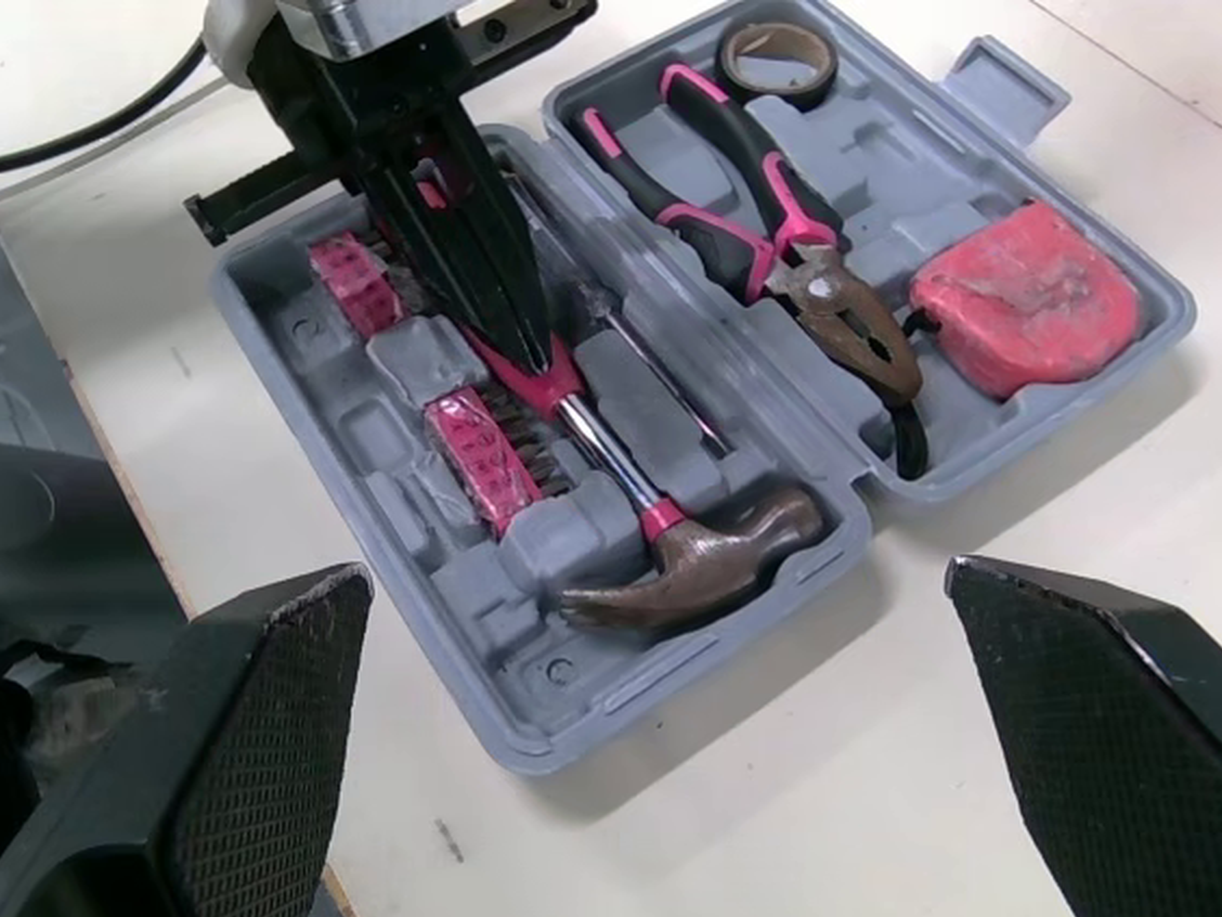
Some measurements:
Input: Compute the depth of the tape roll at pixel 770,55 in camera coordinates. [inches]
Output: 12.1
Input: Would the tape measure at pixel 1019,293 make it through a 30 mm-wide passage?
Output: no
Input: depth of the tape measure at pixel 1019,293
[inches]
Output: 9.6
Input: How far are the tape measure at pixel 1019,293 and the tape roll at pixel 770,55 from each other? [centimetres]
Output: 13.5
